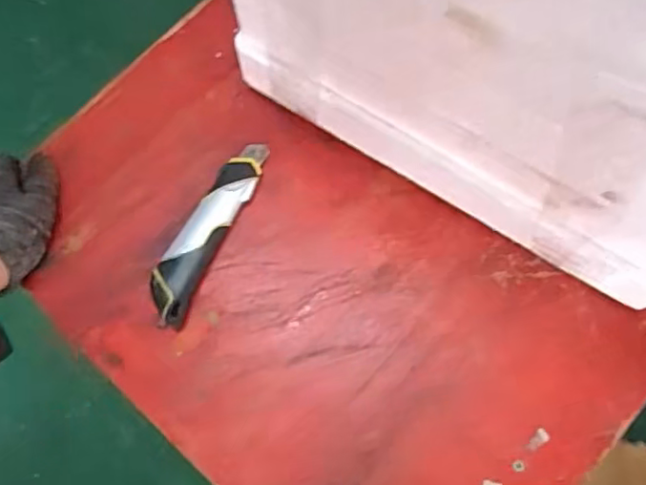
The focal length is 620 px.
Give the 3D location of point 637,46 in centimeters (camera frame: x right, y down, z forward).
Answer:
(14.1, -8.8, 27.3)

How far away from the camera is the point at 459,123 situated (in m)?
0.411

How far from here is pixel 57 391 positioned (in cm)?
112.6

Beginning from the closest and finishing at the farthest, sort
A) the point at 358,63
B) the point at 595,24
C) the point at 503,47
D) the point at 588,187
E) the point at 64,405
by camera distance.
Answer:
the point at 595,24
the point at 503,47
the point at 588,187
the point at 358,63
the point at 64,405

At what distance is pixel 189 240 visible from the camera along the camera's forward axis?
19.75 inches

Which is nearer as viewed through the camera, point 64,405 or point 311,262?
point 311,262

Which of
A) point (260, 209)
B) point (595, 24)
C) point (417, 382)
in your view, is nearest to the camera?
point (595, 24)

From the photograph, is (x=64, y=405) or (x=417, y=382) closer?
(x=417, y=382)

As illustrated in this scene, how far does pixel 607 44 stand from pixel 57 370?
108.9cm

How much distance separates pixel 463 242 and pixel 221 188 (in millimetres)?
203

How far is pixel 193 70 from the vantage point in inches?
22.08

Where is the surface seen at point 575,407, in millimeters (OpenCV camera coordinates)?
(193, 125, 462)

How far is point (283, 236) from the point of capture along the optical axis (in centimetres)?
51.1

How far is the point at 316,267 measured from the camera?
1.648 feet

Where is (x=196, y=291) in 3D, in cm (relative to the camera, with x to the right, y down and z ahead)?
(-10.2, 4.0, 49.7)

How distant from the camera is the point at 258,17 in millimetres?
443

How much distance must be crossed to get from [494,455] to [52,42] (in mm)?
1759

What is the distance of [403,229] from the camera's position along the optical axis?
50.7 centimetres

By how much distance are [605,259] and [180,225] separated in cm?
33.2

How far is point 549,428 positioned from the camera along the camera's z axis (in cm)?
45.8

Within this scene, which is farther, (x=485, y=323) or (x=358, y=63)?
(x=485, y=323)

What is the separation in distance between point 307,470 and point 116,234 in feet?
0.809

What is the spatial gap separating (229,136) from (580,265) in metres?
0.308
